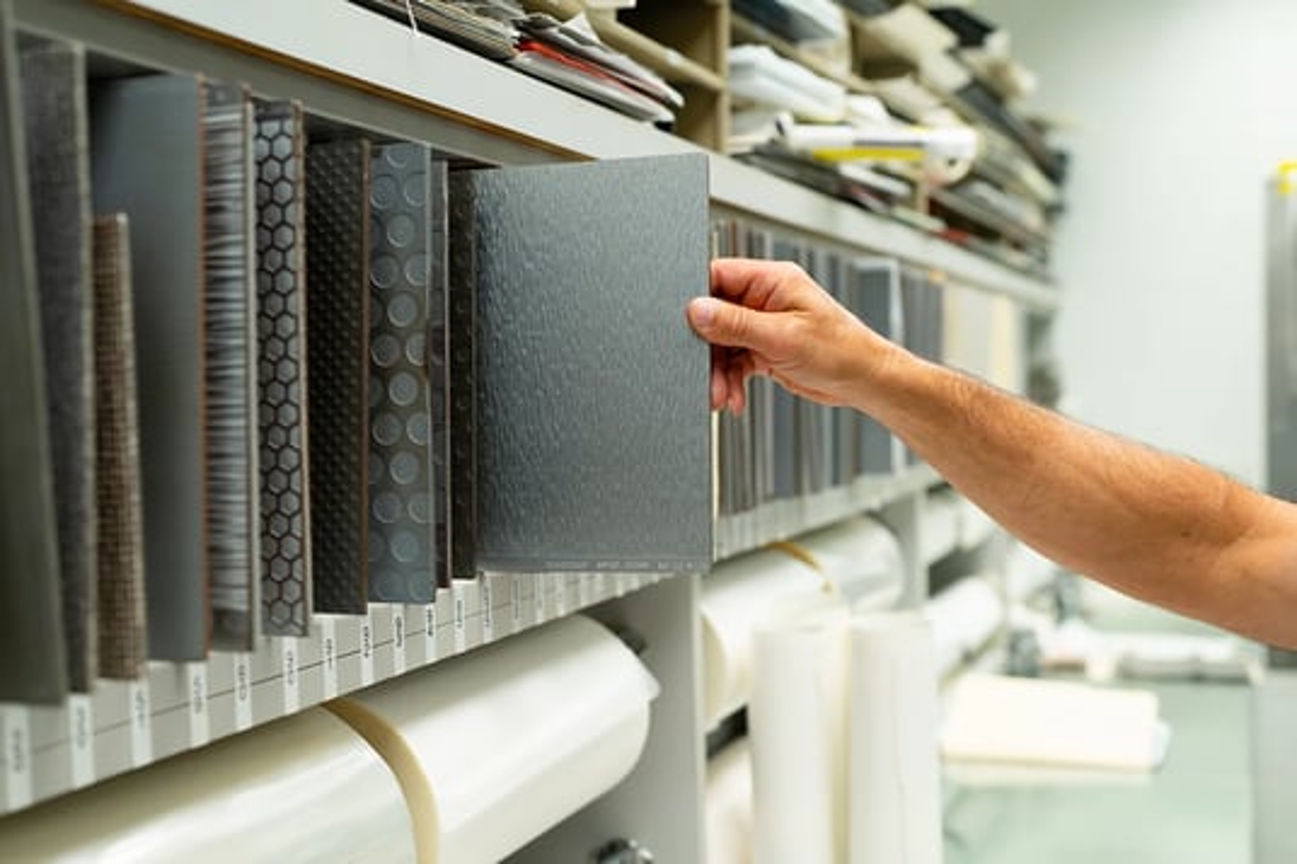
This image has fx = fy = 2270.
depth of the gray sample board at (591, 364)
4.7 feet
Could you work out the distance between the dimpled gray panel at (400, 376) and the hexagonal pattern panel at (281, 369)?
0.4 feet
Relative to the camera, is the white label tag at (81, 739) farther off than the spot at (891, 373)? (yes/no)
no
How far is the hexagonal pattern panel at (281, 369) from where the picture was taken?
4.1 feet
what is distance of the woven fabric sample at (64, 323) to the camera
3.5 feet
